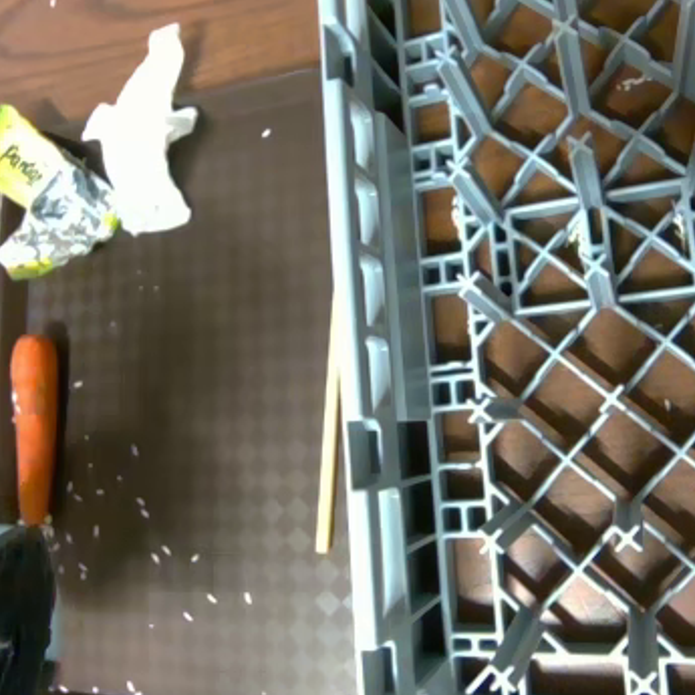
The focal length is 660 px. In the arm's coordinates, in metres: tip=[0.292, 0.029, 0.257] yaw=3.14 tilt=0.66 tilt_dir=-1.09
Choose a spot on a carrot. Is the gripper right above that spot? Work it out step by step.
Carrot: pixel (33, 369)
Spot straight below the gripper: (573, 475)
Gap right in the image ≈ -0.355 m
Gap up in the image ≈ 0.062 m
Image right, in the arm's axes = (cos(yaw), sin(yaw)) = (cos(3.14), sin(3.14)) = (-1.000, 0.002)
Image up, in the arm's axes = (-sin(yaw), cos(yaw)) = (-0.002, -1.000)
Move = gap right × image right + gap up × image up = -0.355 × (-1.000, 0.002) + 0.062 × (-0.002, -1.000) = (0.355, -0.063) m
New position = tip + move = (0.292, 0.029) + (0.355, -0.063) = (0.647, -0.034) m
Length of the move = √(0.355² + (-0.063)²) = 0.361 m
Lined up (within 0.02 m)? 0.361 ≥ 0.02, so no
